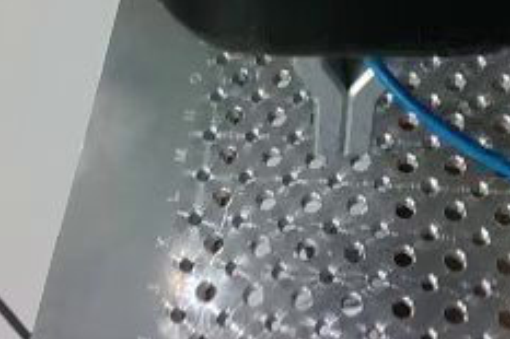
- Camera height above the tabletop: 27 centimeters
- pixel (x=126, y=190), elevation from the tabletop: 0 centimeters
